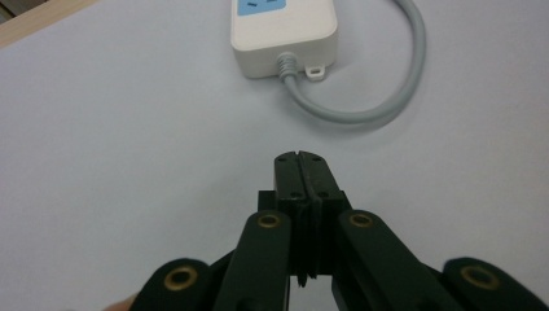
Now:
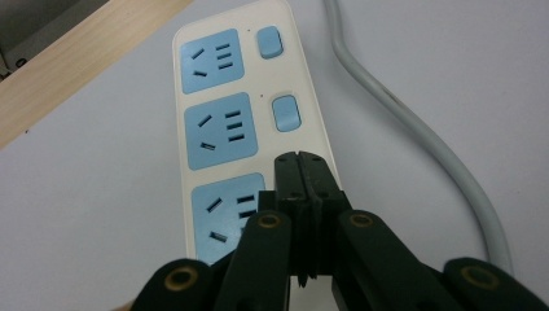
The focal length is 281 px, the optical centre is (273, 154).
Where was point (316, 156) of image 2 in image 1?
on the gripper
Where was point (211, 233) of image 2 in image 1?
[250, 3]
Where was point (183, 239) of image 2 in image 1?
[224, 39]
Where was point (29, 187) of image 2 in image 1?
[120, 18]
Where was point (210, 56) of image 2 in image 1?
out of view
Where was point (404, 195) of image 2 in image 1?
[370, 16]
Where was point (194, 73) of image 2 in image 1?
out of view
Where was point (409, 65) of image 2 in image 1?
out of view
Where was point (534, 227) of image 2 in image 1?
[446, 29]
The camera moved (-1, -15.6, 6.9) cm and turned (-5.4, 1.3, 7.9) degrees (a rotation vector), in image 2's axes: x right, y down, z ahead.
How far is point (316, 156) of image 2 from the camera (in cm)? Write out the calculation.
Same point in image 1: it moves with the camera, so can't triangulate
Depth ~ 9.7 cm
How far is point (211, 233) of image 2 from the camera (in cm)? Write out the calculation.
Same point in image 1: (250, 3)
Lens distortion: small
Corrected for the turn = (250, 3) rotated by (5.4, -1.3, -7.9) degrees = (218, -28)
Parallax in y = -28 - 233 = -261 px
Pixels from centre = -28 - 154 = -182 px
Depth = (focal length * move down - pixels from centre * move ahead) / parallax = (281 * (-15.6) - (-182) * 6.9) / (-261) = (-4383.6 - (-1255.8)) / (-261) = -3127.8 / (-261) = 12.0 cm
